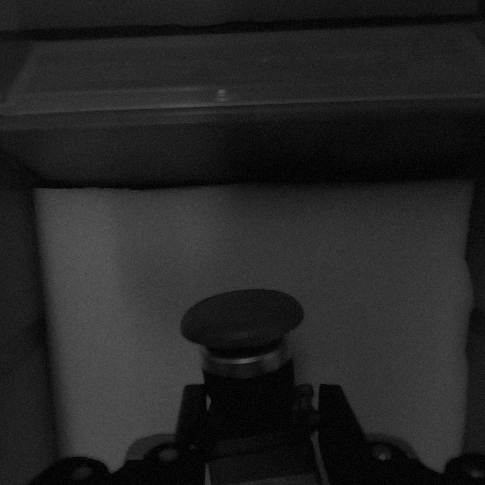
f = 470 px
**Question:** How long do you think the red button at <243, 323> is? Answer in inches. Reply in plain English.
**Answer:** End to end, the red button at <243, 323> spans about 1.6in.

